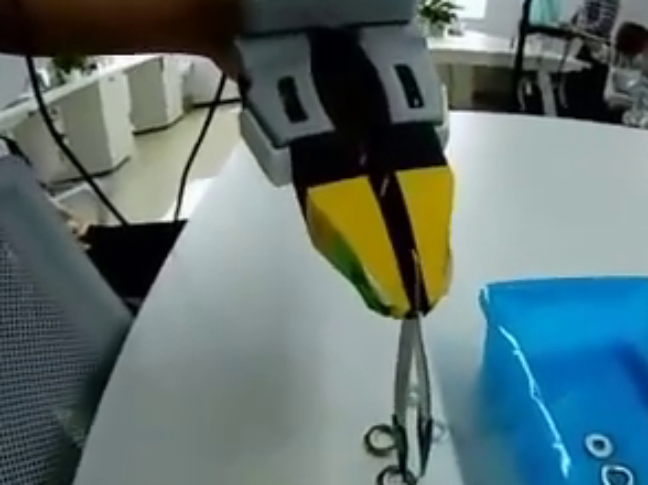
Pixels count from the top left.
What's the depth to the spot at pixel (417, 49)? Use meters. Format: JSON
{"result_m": 0.188}
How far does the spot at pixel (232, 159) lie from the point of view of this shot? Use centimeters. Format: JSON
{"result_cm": 64.1}
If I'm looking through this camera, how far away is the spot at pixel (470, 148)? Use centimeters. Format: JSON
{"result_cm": 61.9}
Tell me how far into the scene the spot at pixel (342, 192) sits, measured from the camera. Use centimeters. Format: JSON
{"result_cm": 15.0}
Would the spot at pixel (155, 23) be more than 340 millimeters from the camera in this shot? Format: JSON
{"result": false}
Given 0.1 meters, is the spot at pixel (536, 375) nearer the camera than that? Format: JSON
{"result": false}
